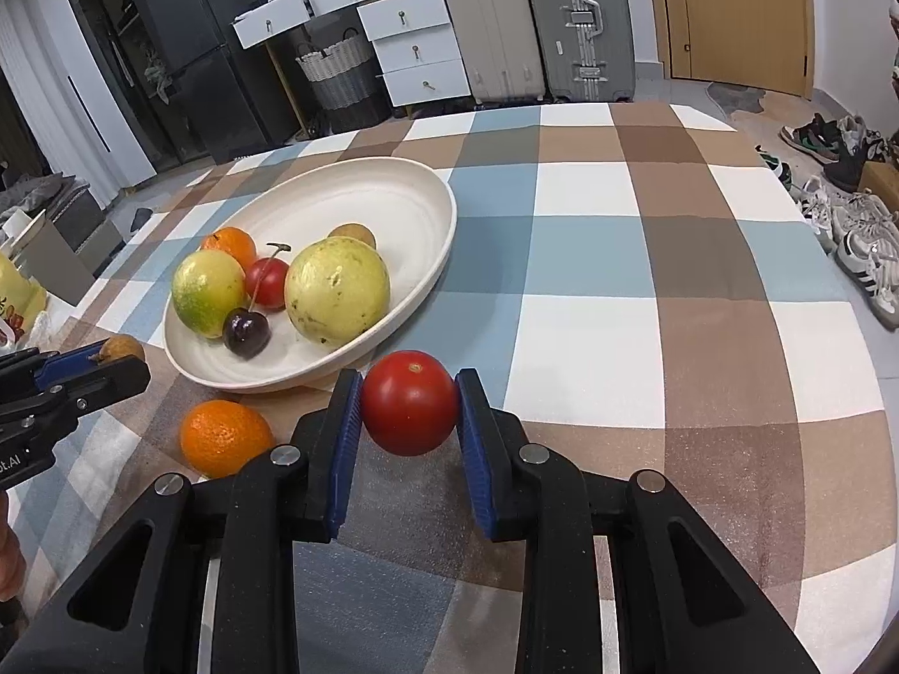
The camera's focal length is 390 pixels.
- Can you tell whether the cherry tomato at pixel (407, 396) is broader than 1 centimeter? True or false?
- true
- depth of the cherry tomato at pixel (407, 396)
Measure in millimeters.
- It's about 104 millimeters away.
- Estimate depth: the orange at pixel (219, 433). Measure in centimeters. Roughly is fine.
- Its depth is about 15 centimeters.
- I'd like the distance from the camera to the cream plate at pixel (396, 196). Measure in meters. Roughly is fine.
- It's 0.31 meters away.
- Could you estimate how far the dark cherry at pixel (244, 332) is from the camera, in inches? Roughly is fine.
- 9 inches.
